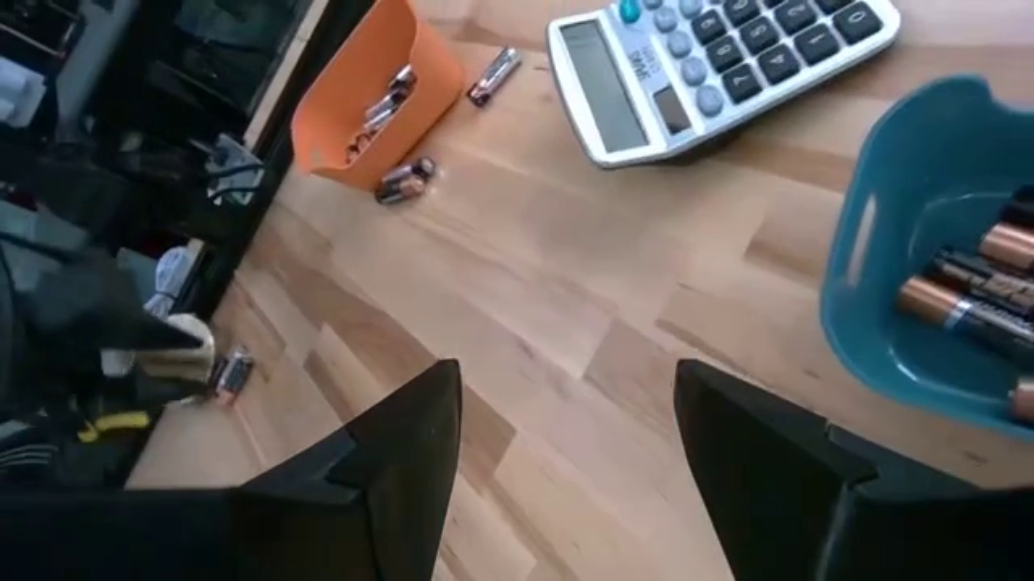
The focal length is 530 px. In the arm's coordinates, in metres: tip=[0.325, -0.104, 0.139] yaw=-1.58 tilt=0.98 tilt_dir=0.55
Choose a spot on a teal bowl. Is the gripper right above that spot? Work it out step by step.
Teal bowl: at (945, 158)
Spot straight below the gripper: (777, 452)
Offset right in the image ~ 0.081 m
Offset up in the image ~ 0.091 m
Image right, in the arm's axes = (cos(yaw), sin(yaw)) = (cos(-1.58), sin(-1.58)) = (-0.009, -1.000)
Image up, in the arm's axes = (-sin(yaw), cos(yaw)) = (1.000, -0.009)
Move = offset right * image right + offset up * image up = 0.081 * (-0.009, -1.000) + 0.091 * (1.000, -0.009) = (0.090, -0.082) m
New position = tip + move = (0.325, -0.104) + (0.090, -0.082) = (0.415, -0.186) m
Length of the move = sqrt(0.090**2 + (-0.082)**2) = 0.122 m
Lined up (within 0.02 m)? 0.122 >= 0.02, so no
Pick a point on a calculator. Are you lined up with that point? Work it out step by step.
Calculator: at (672, 66)
Spot straight below the gripper: (777, 452)
Offset right in the image ~ -0.007 m
Offset up in the image ~ 0.189 m
Image right, in the arm's axes = (cos(yaw), sin(yaw)) = (cos(-1.58), sin(-1.58)) = (-0.009, -1.000)
Image up, in the arm's axes = (-sin(yaw), cos(yaw)) = (1.000, -0.009)
Move = offset right * image right + offset up * image up = -0.007 * (-0.009, -1.000) + 0.189 * (1.000, -0.009) = (0.189, 0.005) m
New position = tip + move = (0.325, -0.104) + (0.189, 0.005) = (0.514, -0.099) m
Length of the move = sqrt(0.189**2 + 0.005**2) = 0.189 m
Lined up (within 0.02 m)? 0.189 >= 0.02, so no
